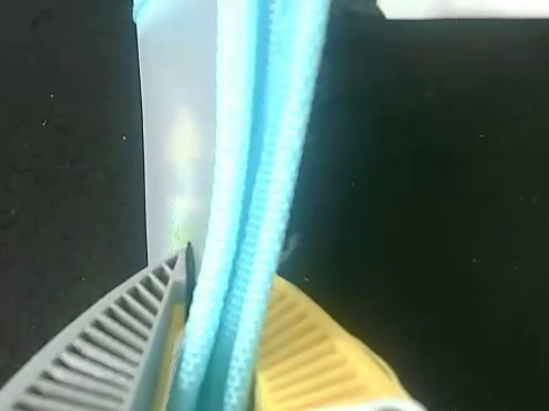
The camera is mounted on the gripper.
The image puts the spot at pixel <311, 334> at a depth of 4.3 in.
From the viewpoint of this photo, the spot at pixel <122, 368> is 3.7 in away.
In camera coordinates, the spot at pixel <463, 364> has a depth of 8.8 in.
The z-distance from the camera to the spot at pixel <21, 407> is 3.2 in.
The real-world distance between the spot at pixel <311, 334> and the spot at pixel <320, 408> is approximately 0.8 in.
